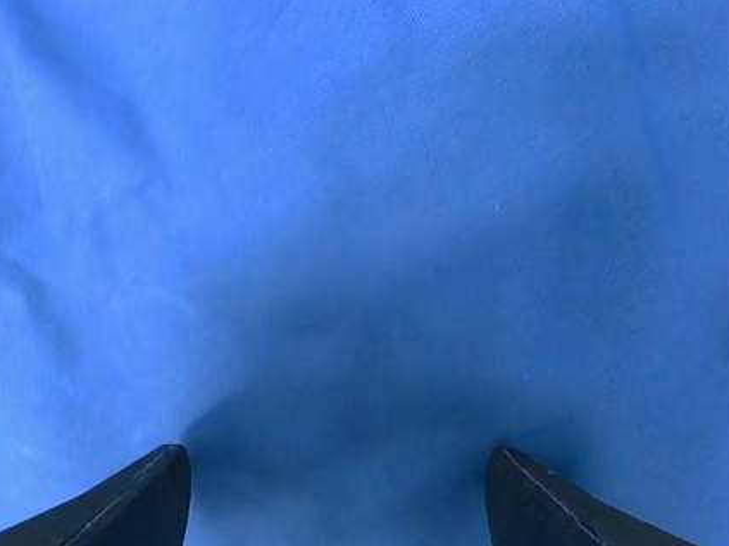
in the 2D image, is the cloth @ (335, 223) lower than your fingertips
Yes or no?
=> no
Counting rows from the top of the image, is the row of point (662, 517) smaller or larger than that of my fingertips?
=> larger
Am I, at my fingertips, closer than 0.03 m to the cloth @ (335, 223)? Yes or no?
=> no
